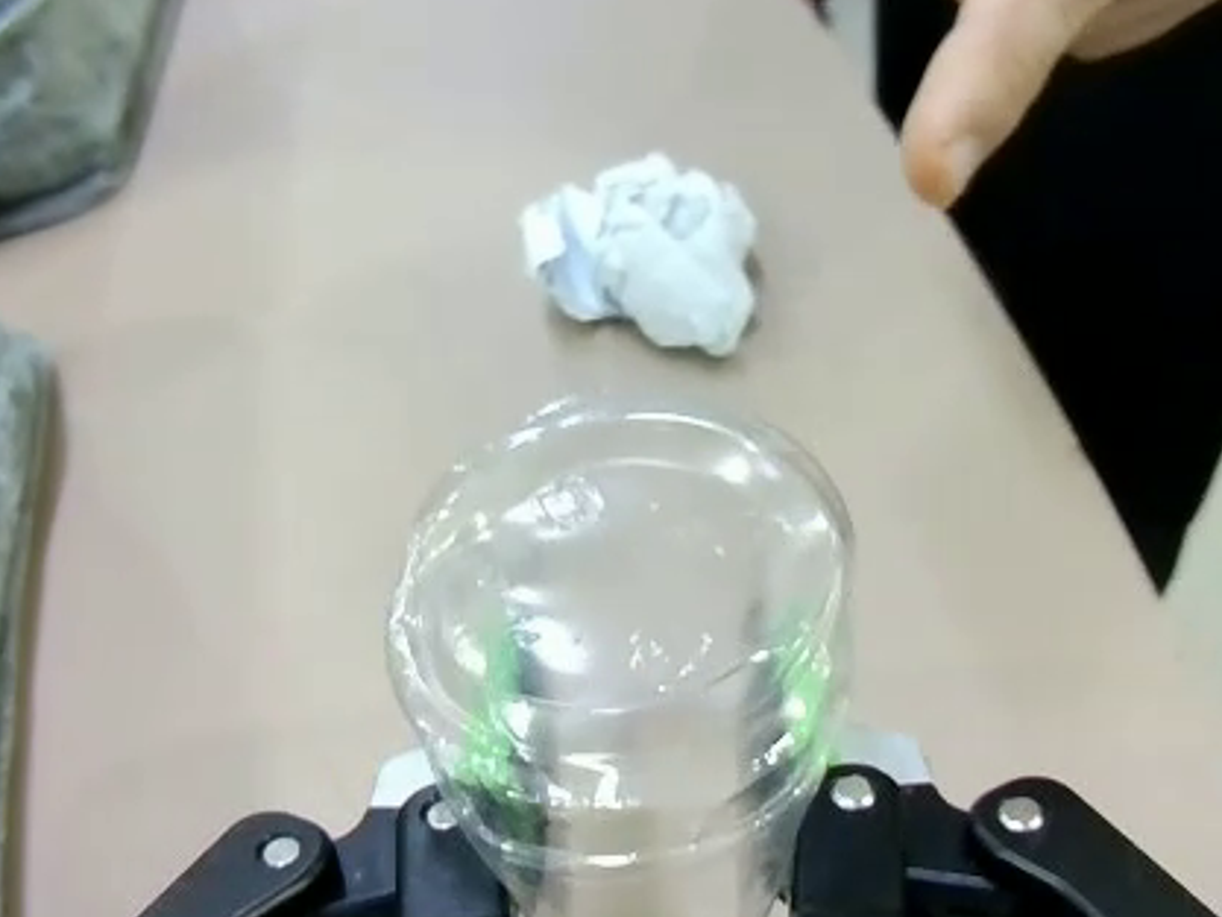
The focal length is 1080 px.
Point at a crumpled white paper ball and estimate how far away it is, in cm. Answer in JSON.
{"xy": [649, 250], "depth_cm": 26.8}
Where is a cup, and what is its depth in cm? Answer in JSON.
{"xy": [619, 616], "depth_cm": 10.5}
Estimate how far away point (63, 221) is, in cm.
37.3
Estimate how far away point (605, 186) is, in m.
0.277
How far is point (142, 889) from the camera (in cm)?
20.0
